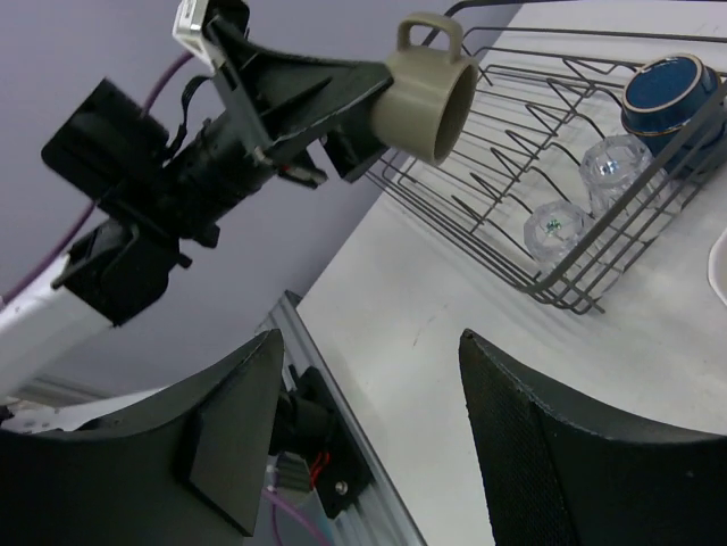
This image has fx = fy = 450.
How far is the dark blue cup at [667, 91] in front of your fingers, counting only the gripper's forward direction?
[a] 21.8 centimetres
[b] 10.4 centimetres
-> [a]
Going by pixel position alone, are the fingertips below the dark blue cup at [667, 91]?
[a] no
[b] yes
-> [b]
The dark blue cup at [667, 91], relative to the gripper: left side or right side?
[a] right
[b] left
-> [a]
